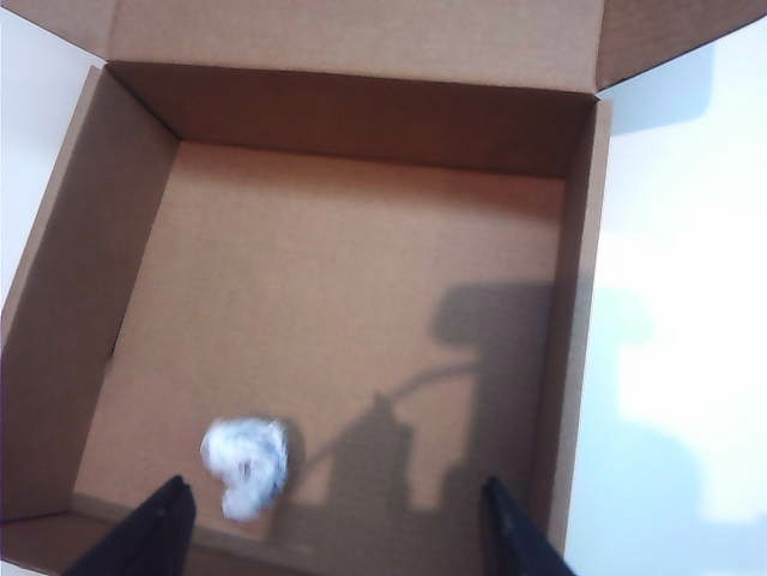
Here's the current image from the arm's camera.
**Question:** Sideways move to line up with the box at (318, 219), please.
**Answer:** 2.8 centimeters to the left

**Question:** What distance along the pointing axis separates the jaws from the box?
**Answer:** ~17.0 centimeters

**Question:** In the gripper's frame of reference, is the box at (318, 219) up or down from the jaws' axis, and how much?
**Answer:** 2.4 centimeters down

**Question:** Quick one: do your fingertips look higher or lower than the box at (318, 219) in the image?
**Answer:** lower

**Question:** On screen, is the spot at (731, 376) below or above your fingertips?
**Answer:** above

